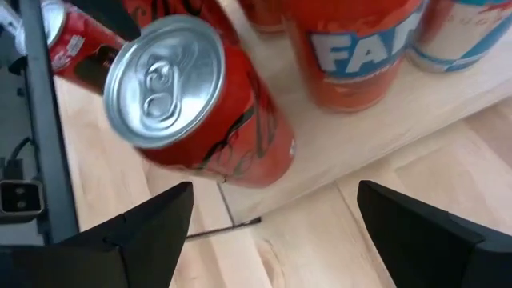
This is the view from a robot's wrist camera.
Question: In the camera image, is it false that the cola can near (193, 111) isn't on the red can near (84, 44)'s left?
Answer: no

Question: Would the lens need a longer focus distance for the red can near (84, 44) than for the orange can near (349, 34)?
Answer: yes

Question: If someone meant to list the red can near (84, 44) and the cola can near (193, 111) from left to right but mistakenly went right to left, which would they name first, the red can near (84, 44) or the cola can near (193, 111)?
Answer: the cola can

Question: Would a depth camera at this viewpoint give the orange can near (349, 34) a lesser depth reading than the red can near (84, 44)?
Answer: yes

